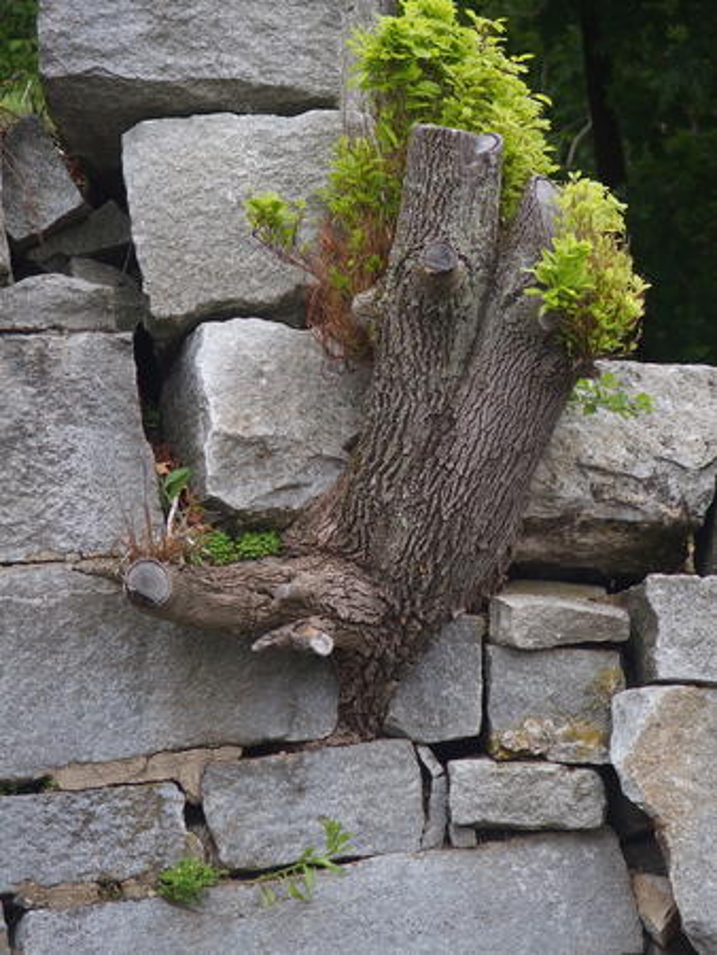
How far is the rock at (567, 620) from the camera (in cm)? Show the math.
Opposite edges: (489, 616), (629, 616)
Real size ≈ 27.7 cm
Apparent size = 629 - 489 = 140 px
Focal length ≈ 6630 px
Depth = focal length * real size / apparent size = 6630 * 27.7 / 140 = 1311.8 cm
